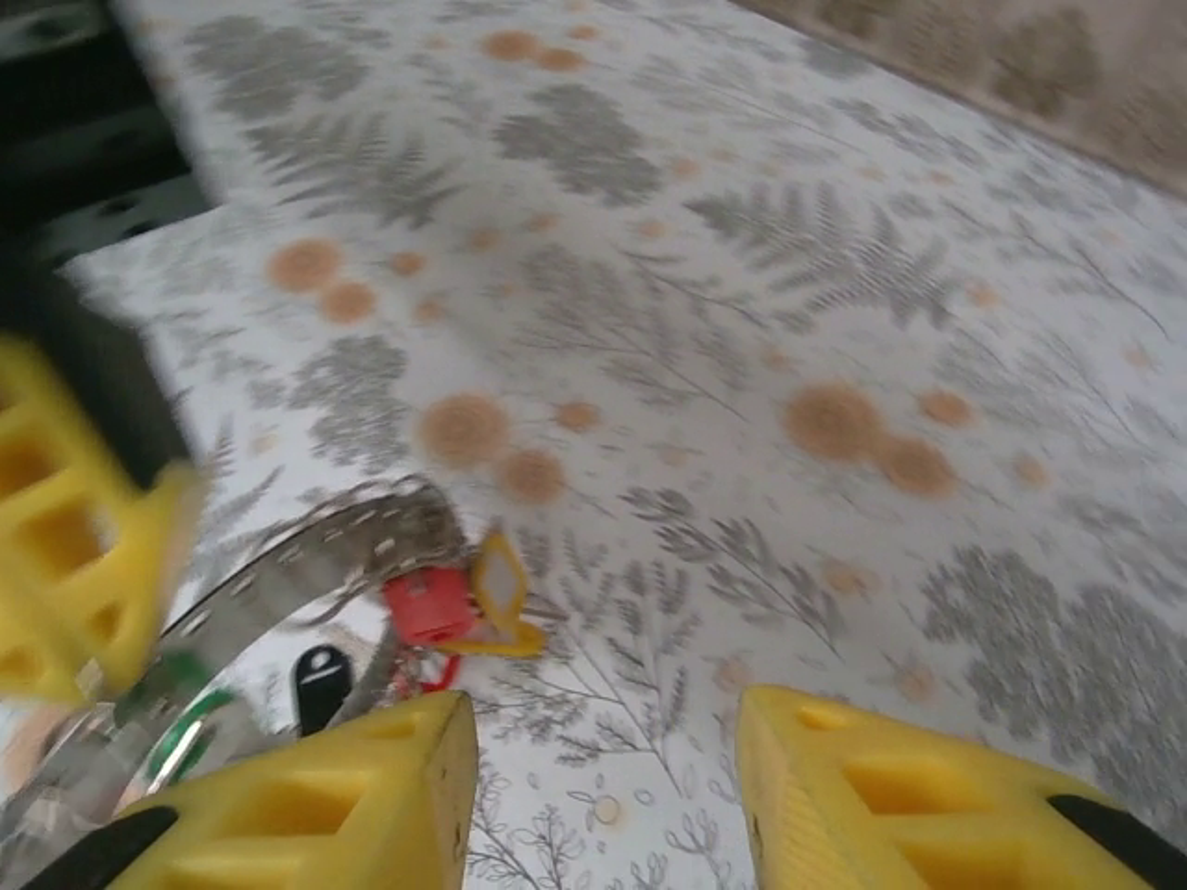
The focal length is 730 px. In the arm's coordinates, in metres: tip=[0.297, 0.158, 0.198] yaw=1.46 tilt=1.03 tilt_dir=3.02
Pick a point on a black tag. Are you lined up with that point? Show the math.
Black tag: at (323, 677)
Where the gripper would land, going straight down: (601, 847)
Error right in the picture ≈ -0.106 m
Error up in the picture ≈ 0.059 m
Picture right, in the arm's axes = (cos(yaw), sin(yaw)) = (cos(1.46), sin(1.46)) = (0.111, 0.994)
Picture up, in the arm's axes = (-sin(yaw), cos(yaw)) = (-0.994, 0.111)
Move = error right * picture right + error up * picture up = -0.106 * (0.111, 0.994) + 0.059 * (-0.994, 0.111) = (-0.070, -0.099) m
New position = tip + move = (0.297, 0.158) + (-0.070, -0.099) = (0.227, 0.059) m
Distance to move = sqrt((-0.070)^2 + (-0.099)^2) = 0.121 m
Lined up (within 0.02 m)? 0.121 >= 0.02, so no
